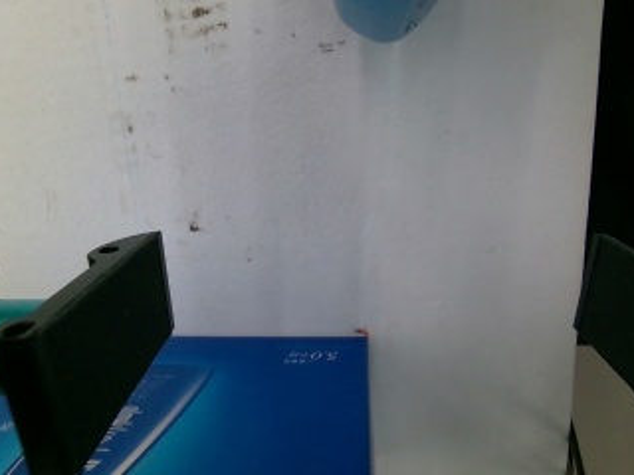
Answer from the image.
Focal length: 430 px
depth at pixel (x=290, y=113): 27.2 cm
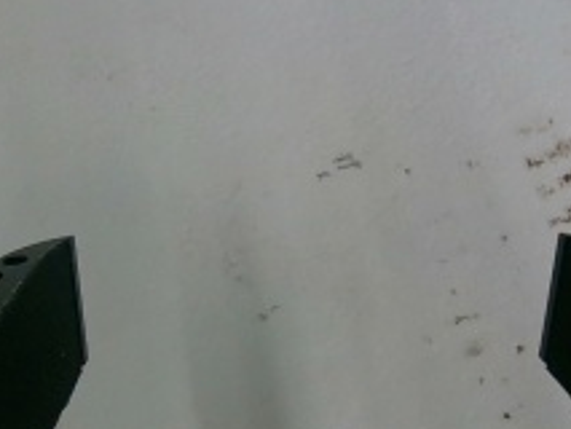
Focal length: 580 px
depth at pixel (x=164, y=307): 19.0 cm
